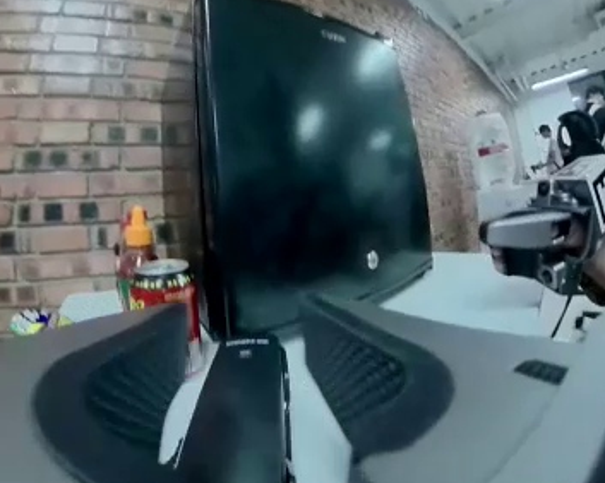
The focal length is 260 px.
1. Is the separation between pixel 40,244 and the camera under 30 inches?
Yes
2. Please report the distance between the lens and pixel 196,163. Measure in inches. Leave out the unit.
10.2
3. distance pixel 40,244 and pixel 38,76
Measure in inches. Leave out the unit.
15.5
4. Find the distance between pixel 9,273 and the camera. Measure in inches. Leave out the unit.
13.4
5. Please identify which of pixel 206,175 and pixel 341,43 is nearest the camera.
pixel 206,175
